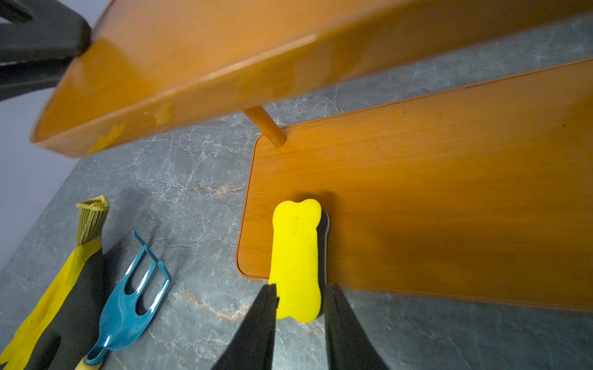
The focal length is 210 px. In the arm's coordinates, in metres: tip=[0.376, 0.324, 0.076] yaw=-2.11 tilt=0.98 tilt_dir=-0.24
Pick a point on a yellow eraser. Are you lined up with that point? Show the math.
Yellow eraser: at (297, 217)
Spot straight below the gripper: (320, 296)
Offset right in the image ~ -0.017 m
Offset up in the image ~ 0.047 m
Image right, in the arm's axes = (cos(yaw), sin(yaw)) = (cos(-2.11), sin(-2.11)) = (-0.513, -0.858)
Image up, in the arm's axes = (-sin(yaw), cos(yaw)) = (0.858, -0.513)
Move = offset right * image right + offset up * image up = -0.017 * (-0.513, -0.858) + 0.047 * (0.858, -0.513) = (0.049, -0.010) m
New position = tip + move = (0.376, 0.324) + (0.049, -0.010) = (0.425, 0.314) m
Length of the move = sqrt(0.049**2 + (-0.010)**2) = 0.050 m
Lined up (within 0.02 m)? 0.050 >= 0.02, so no
